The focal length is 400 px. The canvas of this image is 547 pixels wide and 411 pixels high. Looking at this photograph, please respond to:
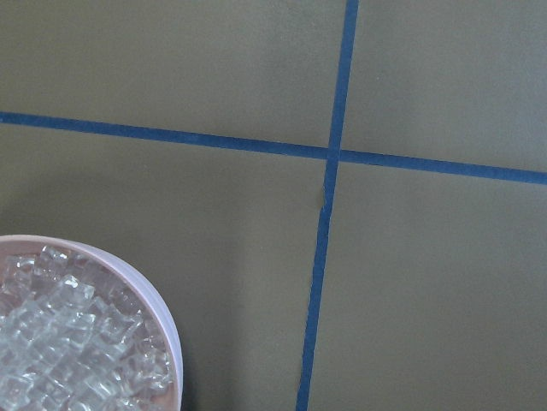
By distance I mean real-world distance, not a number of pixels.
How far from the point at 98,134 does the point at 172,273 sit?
0.136 m

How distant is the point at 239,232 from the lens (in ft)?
1.122

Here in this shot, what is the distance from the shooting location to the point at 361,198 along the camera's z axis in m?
0.339

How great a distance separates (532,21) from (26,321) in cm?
47.1

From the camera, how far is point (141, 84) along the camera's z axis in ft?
1.117

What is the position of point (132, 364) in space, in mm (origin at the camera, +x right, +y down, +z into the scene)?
(-106, 118, 293)

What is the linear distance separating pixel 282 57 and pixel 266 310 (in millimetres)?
217

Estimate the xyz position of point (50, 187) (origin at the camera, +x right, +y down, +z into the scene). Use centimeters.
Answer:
(-19.5, -1.5, 34.5)

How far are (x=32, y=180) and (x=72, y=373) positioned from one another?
168 mm

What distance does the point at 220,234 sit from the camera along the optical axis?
1.123ft

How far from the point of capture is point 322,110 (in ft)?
1.106

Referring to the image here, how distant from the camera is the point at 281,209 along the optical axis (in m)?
0.341

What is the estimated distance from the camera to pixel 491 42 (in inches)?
13.06

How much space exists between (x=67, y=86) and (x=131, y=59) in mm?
60

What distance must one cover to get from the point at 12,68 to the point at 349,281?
13.64 inches

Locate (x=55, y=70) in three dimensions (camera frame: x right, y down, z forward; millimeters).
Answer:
(-190, -116, 342)

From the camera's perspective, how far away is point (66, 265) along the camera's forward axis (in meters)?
0.297

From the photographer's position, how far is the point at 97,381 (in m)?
0.291
